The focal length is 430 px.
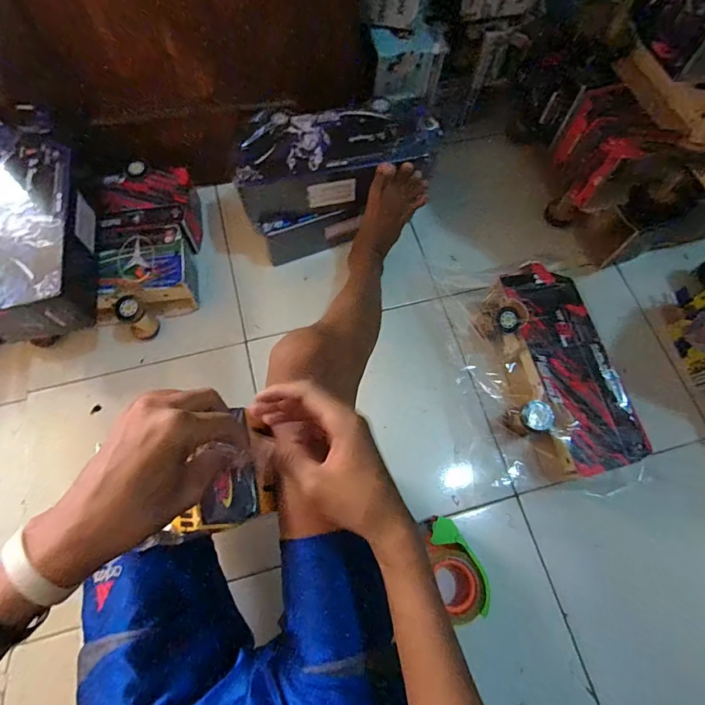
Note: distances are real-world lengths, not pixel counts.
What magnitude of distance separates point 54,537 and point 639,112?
96.5cm

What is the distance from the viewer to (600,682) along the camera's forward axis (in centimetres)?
63.6

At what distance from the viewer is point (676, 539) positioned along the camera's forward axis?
803 millimetres

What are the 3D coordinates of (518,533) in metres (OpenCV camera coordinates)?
(0.275, 0.300, 0.706)

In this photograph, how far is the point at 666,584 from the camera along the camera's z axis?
2.460ft

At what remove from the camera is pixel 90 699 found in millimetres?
394

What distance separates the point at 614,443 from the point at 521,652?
0.347 metres

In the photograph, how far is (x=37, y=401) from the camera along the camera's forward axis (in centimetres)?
77.1

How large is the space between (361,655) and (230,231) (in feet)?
2.568

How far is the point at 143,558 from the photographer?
44.9 centimetres

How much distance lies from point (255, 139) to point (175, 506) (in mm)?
644

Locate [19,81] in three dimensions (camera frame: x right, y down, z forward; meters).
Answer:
(-0.520, -0.423, 0.666)

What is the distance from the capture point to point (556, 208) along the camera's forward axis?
910 mm

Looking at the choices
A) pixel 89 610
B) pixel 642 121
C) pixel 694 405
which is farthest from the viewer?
pixel 694 405

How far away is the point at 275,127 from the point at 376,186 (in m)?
0.203

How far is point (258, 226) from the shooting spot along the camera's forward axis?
0.811m

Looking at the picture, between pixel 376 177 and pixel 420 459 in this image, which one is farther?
pixel 420 459

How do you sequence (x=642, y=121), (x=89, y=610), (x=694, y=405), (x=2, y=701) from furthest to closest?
(x=694, y=405) → (x=642, y=121) → (x=2, y=701) → (x=89, y=610)

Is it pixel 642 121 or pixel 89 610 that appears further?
pixel 642 121

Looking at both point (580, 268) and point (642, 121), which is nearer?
point (642, 121)

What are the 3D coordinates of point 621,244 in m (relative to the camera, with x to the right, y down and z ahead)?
(0.538, -0.216, 0.855)

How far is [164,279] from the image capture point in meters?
0.741

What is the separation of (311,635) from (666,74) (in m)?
0.928
